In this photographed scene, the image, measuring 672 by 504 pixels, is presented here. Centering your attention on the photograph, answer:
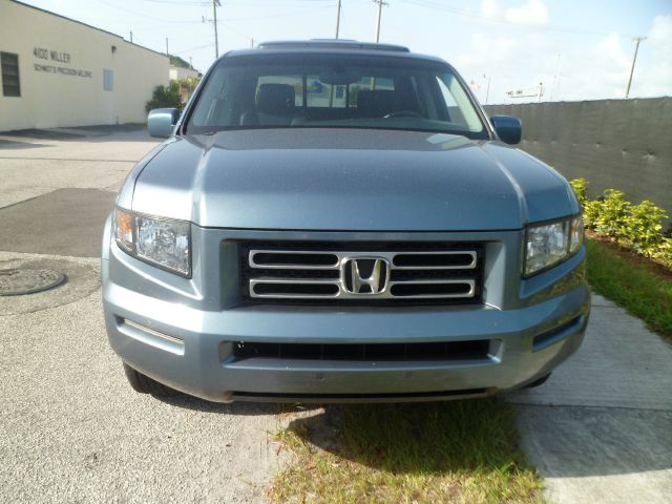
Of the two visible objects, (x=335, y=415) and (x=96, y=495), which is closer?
(x=96, y=495)

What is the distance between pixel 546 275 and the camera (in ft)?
7.00

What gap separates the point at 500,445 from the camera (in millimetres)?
2480

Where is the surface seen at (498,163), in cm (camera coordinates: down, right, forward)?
(-37, 68, 234)

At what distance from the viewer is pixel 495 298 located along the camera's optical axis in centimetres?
201

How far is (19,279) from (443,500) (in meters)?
3.81

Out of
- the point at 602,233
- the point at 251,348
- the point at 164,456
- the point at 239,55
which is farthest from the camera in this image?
the point at 602,233

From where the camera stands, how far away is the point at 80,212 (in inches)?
281

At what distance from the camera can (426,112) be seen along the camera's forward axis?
3479mm

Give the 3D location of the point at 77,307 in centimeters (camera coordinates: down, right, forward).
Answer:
(39, -185, 397)

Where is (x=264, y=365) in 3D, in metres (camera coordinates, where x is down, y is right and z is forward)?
(0.39, -0.25, 1.92)

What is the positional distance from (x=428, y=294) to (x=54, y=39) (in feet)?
91.6

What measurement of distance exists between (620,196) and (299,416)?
5.60 metres

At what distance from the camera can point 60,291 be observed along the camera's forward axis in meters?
4.26

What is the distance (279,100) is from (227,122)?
1.17ft

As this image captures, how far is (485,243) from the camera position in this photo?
6.58 feet

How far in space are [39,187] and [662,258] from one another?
8746 millimetres

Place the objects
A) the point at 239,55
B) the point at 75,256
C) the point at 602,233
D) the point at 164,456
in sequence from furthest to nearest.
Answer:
1. the point at 602,233
2. the point at 75,256
3. the point at 239,55
4. the point at 164,456

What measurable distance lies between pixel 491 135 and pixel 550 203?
104 centimetres

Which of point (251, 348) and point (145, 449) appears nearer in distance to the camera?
point (251, 348)

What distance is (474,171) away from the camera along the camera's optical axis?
2189 mm

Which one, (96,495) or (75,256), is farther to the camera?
(75,256)

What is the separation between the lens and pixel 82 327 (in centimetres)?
365
